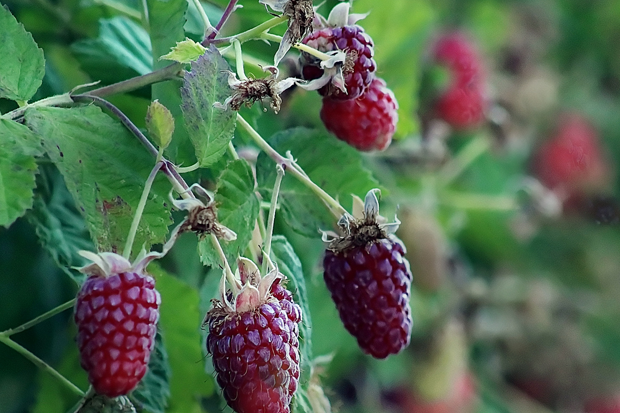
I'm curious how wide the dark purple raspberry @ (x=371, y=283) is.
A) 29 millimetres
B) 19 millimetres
B
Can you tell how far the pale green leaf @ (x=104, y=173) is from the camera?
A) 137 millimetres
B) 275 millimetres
B
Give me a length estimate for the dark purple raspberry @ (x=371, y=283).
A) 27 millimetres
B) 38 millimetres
B
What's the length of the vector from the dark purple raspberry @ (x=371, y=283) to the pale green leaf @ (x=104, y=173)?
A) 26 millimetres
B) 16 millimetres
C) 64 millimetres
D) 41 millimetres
C
